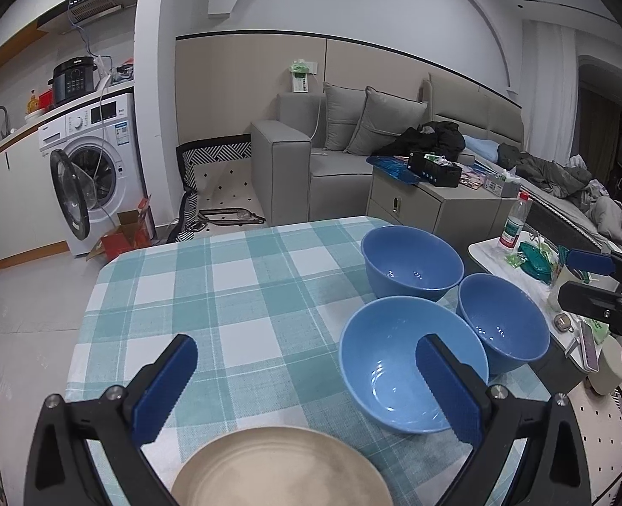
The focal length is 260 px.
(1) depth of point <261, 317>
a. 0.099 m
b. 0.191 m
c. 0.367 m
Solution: c.
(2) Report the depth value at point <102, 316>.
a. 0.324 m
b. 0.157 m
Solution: a.
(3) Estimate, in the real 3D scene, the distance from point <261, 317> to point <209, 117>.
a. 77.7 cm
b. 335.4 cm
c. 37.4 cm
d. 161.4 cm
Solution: d.
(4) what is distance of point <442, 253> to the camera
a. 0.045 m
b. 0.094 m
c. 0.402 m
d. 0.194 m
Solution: c.
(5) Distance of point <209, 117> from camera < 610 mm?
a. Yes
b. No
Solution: b.
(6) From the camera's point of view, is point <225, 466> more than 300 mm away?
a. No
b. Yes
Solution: a.
